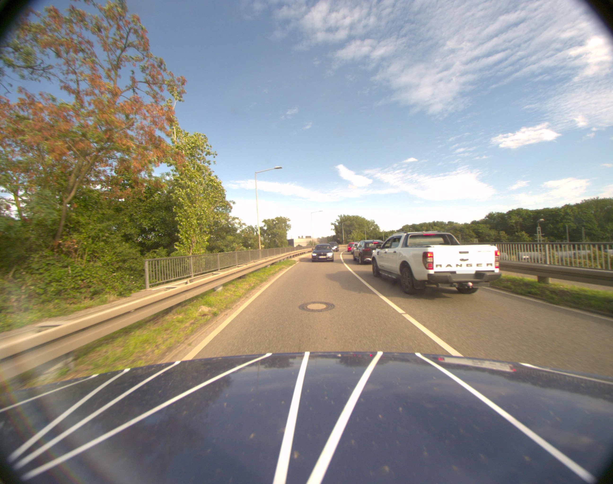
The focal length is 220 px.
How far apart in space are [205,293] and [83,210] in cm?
598

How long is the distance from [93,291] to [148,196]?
10.6 meters

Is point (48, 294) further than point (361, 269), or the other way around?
point (361, 269)

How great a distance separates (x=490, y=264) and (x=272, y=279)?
7548 mm

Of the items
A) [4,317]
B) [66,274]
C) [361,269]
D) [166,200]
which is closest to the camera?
[4,317]

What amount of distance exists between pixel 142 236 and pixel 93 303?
331 inches

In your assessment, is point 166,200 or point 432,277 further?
point 166,200

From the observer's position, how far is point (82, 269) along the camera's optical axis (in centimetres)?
663

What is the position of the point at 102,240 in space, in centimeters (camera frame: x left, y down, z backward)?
(690, -12, -723)

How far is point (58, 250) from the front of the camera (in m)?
6.28

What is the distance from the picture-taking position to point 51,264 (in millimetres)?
5949

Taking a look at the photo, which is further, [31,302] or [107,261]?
[107,261]

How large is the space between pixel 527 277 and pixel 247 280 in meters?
9.12

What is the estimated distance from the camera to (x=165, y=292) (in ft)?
24.1

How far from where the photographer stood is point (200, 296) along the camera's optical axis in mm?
4781

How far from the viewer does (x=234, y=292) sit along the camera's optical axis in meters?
6.81

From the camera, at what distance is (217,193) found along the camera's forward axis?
11972 mm

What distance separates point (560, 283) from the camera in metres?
5.25

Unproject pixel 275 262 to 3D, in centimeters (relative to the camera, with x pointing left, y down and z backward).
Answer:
(190, 108, -1253)

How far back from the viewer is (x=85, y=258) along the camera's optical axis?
6.70 m

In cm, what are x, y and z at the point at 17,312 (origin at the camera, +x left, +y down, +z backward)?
(647, 151, -481)

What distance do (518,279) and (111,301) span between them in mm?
13140

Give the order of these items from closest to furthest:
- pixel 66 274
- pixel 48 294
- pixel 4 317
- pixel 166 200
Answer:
pixel 4 317
pixel 48 294
pixel 66 274
pixel 166 200
